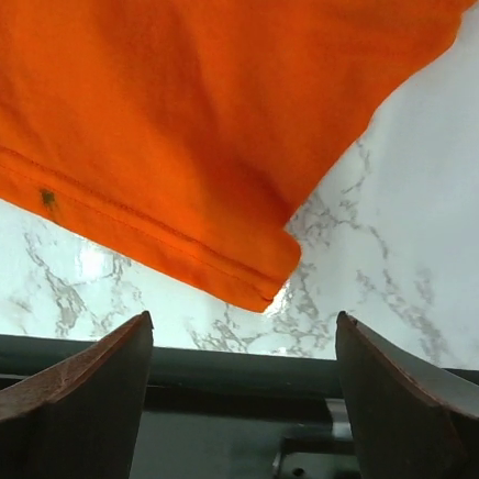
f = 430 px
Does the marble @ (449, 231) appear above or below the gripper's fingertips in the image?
Above.
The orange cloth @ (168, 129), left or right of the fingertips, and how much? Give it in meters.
Left: 0.028 meters.
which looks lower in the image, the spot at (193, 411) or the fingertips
The spot at (193, 411).
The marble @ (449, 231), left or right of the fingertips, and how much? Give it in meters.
Right: 0.090 meters.
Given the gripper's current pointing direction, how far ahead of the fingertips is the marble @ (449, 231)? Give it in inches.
2.0 inches.
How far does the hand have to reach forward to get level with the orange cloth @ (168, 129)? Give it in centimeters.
6.7 centimeters.
